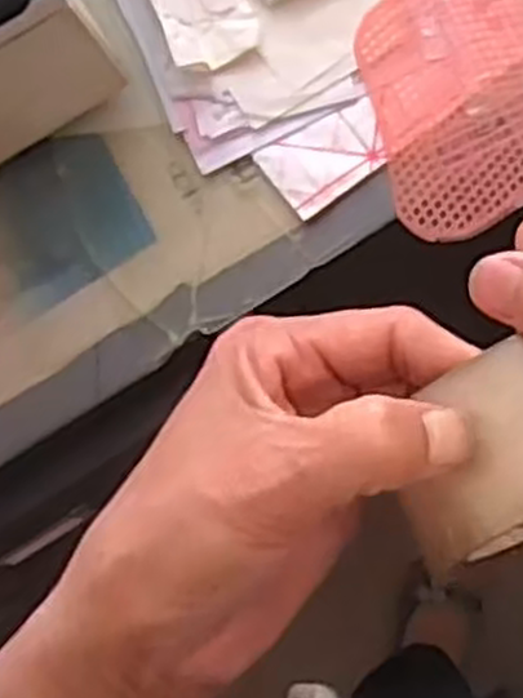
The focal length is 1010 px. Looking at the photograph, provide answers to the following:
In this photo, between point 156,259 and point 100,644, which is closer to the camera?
point 100,644

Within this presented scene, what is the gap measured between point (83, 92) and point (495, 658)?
3.007 ft

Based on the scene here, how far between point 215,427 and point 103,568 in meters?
0.041

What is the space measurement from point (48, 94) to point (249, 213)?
0.107 metres

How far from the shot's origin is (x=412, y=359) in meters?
0.261

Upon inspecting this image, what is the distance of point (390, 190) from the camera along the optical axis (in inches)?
18.57

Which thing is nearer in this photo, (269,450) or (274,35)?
(269,450)

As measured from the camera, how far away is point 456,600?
1173 millimetres

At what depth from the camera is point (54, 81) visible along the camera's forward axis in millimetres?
456

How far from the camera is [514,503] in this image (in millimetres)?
244

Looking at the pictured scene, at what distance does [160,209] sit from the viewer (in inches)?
19.53

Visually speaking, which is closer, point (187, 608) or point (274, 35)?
point (187, 608)

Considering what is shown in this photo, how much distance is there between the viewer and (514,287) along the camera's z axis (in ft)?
0.771

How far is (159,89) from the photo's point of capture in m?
0.496

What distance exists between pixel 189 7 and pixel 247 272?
13.6 centimetres

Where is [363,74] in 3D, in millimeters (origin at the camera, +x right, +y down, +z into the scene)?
(49, -134, 480)

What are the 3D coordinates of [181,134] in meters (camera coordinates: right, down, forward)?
(-0.039, -0.105, 0.493)

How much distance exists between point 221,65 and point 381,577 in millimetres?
760

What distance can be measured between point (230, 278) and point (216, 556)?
0.833 ft

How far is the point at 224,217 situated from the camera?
488 mm

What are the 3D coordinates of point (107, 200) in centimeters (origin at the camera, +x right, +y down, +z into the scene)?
(-7.5, -7.3, 50.1)
